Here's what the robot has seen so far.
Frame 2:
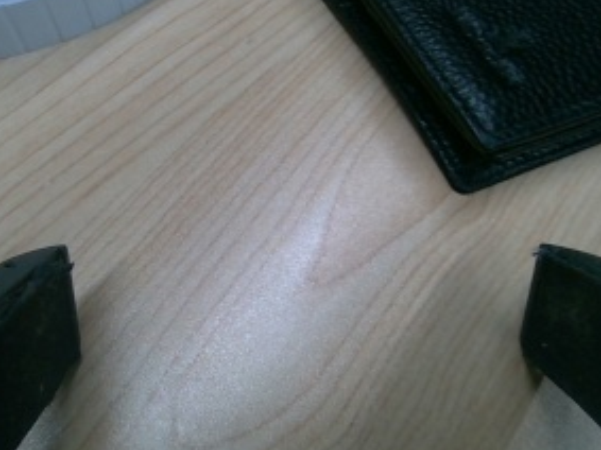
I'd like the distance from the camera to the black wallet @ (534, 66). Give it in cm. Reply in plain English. Looking through the camera, the black wallet @ (534, 66) is about 11.7 cm away.
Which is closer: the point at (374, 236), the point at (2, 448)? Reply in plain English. In this photo, of the point at (374, 236) and the point at (2, 448), the one closer to the camera is the point at (2, 448).
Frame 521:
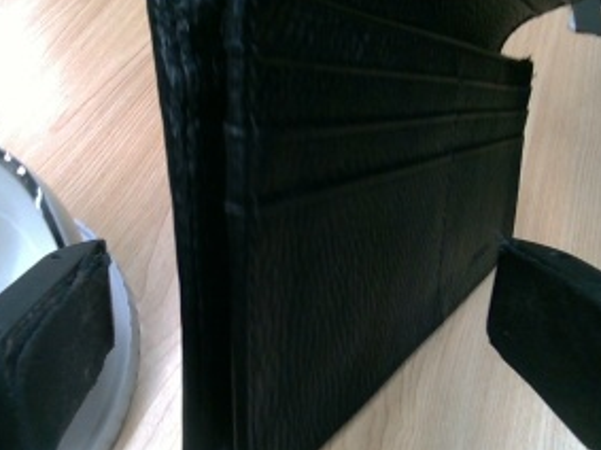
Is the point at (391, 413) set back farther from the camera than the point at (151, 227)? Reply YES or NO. NO
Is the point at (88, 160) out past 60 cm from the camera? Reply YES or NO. NO
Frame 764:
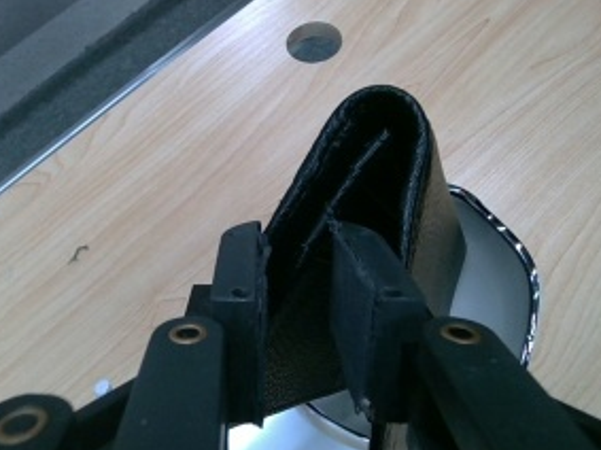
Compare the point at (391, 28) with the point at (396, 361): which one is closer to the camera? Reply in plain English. Between the point at (391, 28) and the point at (396, 361), the one that comes first in depth is the point at (396, 361).
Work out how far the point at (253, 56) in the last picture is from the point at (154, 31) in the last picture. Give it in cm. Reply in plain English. Going straight from the point at (253, 56) in the last picture to the point at (154, 31) in the last picture covers 104.3 cm.
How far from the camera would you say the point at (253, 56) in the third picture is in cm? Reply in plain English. From the look of it, the point at (253, 56) in the third picture is 41.6 cm from the camera.
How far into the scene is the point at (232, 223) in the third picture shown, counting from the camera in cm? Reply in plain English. The point at (232, 223) in the third picture shown lies at roughly 34.4 cm from the camera.
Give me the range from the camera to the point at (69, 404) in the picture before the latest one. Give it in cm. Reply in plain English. From where the picture was taken, the point at (69, 404) in the picture before the latest one is about 7.5 cm away.
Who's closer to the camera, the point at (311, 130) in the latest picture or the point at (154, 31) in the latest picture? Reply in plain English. Looking at the point at (311, 130) in the latest picture and the point at (154, 31) in the latest picture, the camera sits closer to the point at (311, 130) in the latest picture.
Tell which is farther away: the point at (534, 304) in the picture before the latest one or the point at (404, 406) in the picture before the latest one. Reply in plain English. Between the point at (534, 304) in the picture before the latest one and the point at (404, 406) in the picture before the latest one, the greater distance from the camera belongs to the point at (404, 406) in the picture before the latest one.
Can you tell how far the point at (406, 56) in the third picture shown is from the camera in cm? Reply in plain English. The point at (406, 56) in the third picture shown lies at roughly 40.4 cm from the camera.
